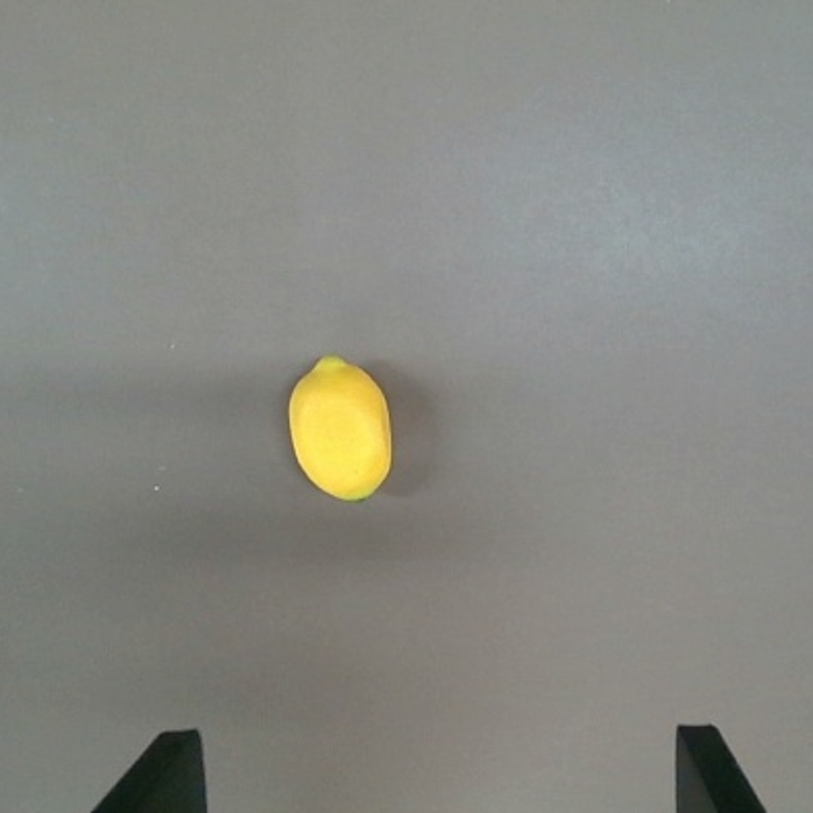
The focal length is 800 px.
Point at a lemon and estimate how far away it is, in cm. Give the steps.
Pixel: (338, 404)
Endpoints: (340, 358), (340, 497)
Apparent size = 497 − 358 = 139 px
True size ≈ 8.6 cm
Depth = focal length × true size ÷ apparent size = 800 × 8.6 ÷ 139 = 49.5 cm
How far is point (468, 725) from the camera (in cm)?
57.7
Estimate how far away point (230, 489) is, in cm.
54.5
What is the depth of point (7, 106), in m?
0.496
